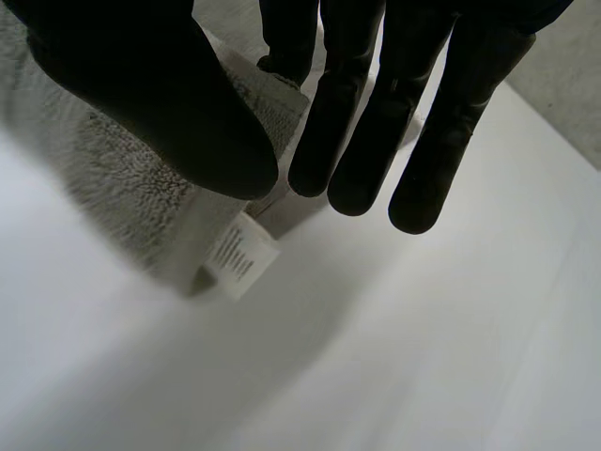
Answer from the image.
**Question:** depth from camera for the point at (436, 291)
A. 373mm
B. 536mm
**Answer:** A

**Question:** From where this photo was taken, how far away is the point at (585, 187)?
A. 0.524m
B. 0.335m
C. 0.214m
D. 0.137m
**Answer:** A

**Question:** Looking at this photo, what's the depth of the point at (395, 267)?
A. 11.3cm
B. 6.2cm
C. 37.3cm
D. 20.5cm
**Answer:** C

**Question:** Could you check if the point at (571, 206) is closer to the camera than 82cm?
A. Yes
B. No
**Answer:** A

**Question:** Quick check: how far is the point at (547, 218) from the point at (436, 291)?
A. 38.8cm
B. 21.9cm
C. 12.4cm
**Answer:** B

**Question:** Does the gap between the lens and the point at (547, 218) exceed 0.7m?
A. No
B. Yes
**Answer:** A

